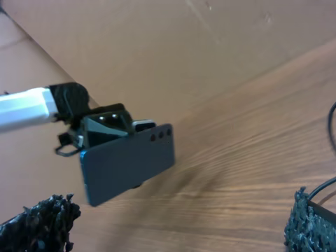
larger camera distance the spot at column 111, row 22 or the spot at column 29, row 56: The spot at column 29, row 56
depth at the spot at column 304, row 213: 8.2 cm
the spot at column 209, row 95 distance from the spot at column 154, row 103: 24.6 cm
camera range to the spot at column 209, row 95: 74.4 cm
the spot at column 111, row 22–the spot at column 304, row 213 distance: 79.7 cm
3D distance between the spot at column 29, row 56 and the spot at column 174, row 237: 107.1 cm
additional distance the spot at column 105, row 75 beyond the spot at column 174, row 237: 55.5 cm
